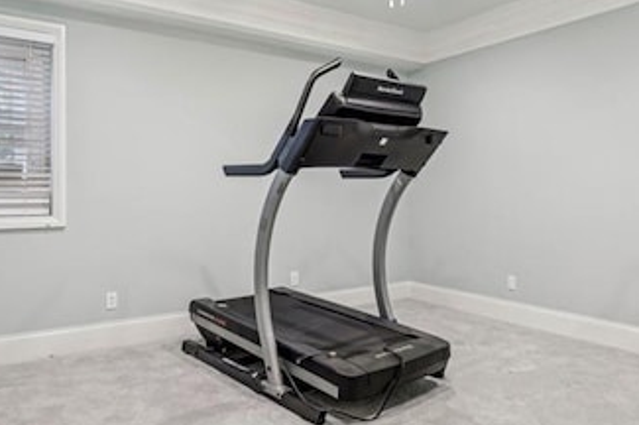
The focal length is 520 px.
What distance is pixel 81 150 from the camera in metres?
3.56

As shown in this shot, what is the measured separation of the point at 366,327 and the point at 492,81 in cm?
248

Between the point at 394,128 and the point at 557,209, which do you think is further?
the point at 557,209

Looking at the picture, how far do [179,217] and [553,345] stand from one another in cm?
283

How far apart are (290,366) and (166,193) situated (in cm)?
173

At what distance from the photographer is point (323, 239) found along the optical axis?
4.70 metres

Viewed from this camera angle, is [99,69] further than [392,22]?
No

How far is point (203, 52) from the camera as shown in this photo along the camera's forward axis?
402cm

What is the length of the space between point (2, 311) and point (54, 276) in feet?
1.12

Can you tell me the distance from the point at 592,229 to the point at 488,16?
1.92 m

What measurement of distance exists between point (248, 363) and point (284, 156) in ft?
4.44

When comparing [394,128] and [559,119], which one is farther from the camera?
[559,119]

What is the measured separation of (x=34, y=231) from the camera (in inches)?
135

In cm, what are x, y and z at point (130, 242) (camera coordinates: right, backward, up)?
(-132, -376, -21)

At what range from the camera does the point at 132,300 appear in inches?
148

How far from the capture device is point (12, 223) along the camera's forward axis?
11.0 feet

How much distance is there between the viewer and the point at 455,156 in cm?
472

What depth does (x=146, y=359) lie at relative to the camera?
11.2ft

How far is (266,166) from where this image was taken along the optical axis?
9.56 feet

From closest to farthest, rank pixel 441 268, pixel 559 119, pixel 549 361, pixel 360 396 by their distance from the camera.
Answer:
pixel 360 396 < pixel 549 361 < pixel 559 119 < pixel 441 268

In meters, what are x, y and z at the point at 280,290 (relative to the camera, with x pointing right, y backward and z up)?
(-0.30, -4.17, -0.60)

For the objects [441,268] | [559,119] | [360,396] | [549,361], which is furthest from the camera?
[441,268]

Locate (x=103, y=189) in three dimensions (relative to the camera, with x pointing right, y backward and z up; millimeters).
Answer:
(-1472, -3645, 161)
